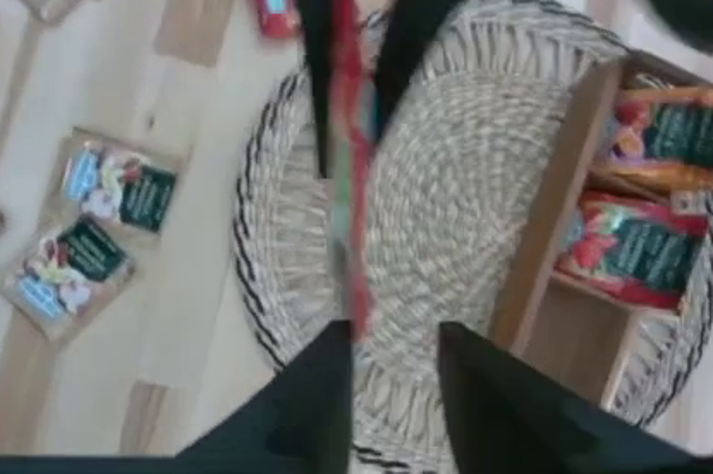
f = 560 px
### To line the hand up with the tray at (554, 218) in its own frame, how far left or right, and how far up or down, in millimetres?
It's 132 millimetres to the right and 59 millimetres down in the gripper's frame.

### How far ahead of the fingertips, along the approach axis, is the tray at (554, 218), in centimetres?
26.0 centimetres along the approach axis.

